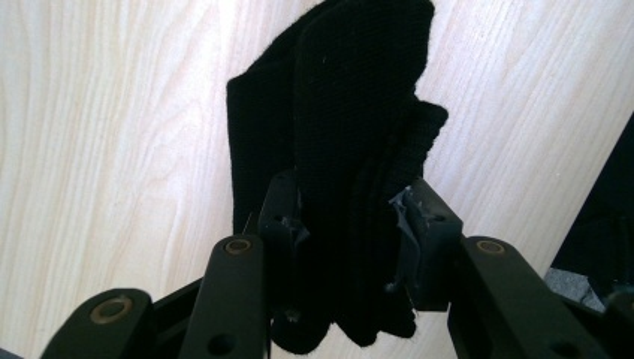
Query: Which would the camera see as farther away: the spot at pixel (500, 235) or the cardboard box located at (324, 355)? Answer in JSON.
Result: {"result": null}
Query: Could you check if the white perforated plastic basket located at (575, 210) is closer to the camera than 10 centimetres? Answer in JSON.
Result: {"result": null}
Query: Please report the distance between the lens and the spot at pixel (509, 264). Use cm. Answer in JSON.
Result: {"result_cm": 6.7}
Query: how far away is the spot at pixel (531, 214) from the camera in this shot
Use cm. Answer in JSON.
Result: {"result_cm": 19.0}
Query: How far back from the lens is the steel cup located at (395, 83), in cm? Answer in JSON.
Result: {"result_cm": null}
